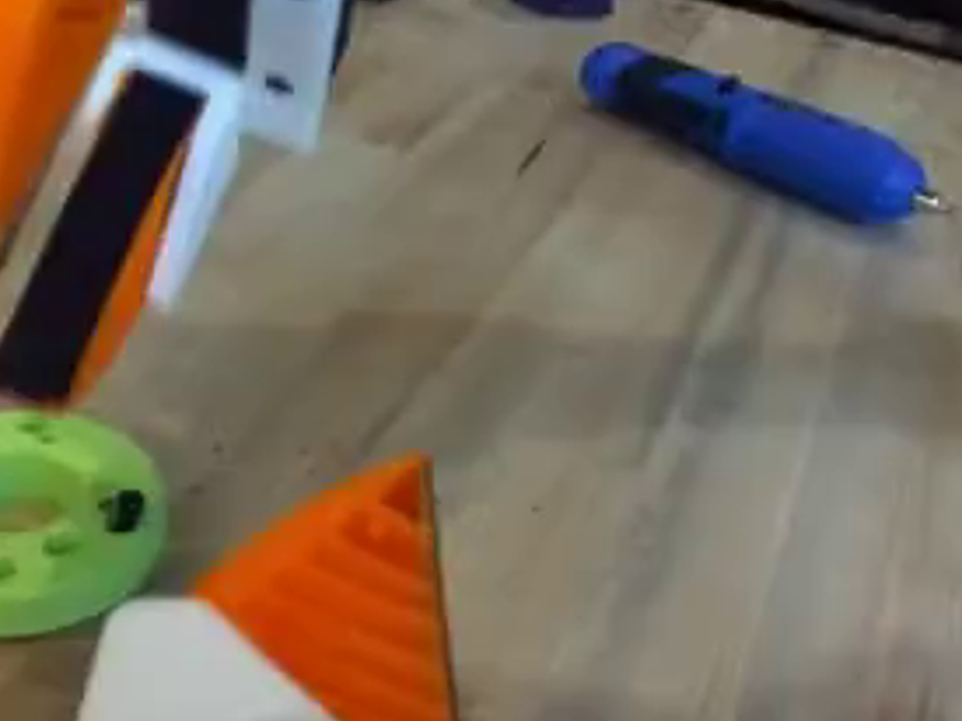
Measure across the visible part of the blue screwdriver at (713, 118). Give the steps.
Physical size ≈ 21.7 cm
Edge pixels: (581, 68), (946, 208)
Size in the image = sqrt((946 - 581)^2 + (208 - 68)^2) = 391 px
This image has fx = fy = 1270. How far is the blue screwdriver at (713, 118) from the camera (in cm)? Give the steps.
Distance = focal length * physical size / size in the image = 1270 * 21.7 / 391 = 70.5 cm
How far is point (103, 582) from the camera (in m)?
0.37
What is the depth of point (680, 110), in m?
0.70
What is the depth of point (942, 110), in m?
0.82
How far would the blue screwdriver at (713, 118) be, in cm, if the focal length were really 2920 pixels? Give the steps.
Distance = focal length * physical size / size in the image = 2920 * 21.7 / 391 = 162.1 cm
